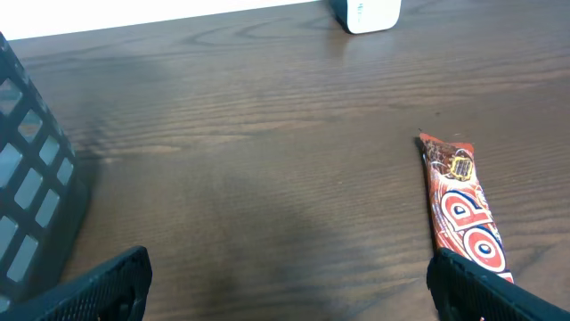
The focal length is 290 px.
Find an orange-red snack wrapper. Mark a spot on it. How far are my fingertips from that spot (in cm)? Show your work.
Where the fingertips would meet: pixel (283, 263), depth ≈ 9.5 cm
Orange-red snack wrapper: pixel (466, 232), depth ≈ 21.5 cm
Ahead = object depth - fingertip depth = 21.5 - 9.5 = 12.0 cm
Right of the fingertips ≈ 13.5 cm
Down from the fingertips ≈ 1.9 cm
Straight-line distance = √(ahead² + right² + down²) = √(12.0² + 13.5² + 1.9²) = 18.2 cm
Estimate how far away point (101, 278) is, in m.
0.074
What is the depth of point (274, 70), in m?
0.396
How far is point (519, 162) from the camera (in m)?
0.280
